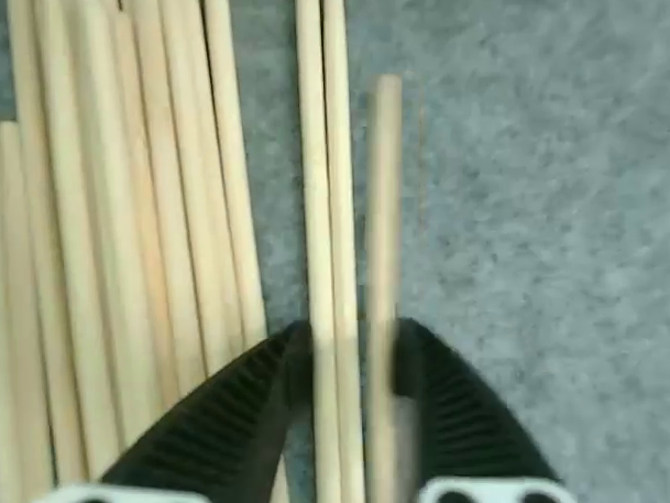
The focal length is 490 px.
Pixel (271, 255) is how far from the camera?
151 millimeters

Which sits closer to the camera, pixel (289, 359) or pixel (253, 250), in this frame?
pixel (289, 359)

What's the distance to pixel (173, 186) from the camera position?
138 millimeters

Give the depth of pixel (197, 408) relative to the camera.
98 millimeters

